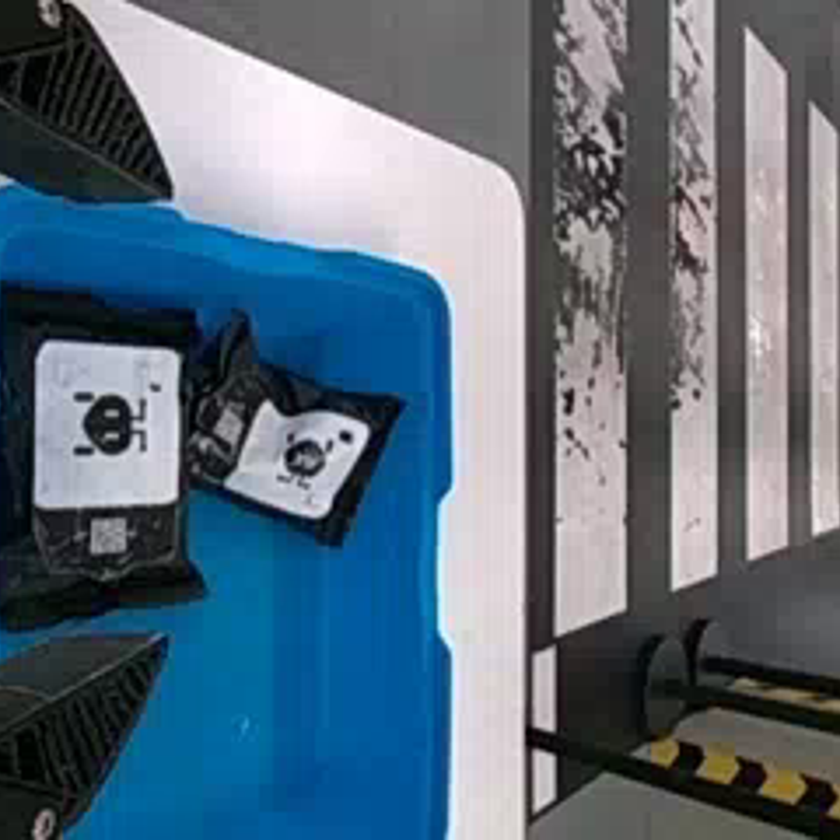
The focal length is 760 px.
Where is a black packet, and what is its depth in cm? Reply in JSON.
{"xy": [288, 439], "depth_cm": 37.9}
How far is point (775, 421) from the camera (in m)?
3.369
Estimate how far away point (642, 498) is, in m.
2.380
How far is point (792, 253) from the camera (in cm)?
355.1
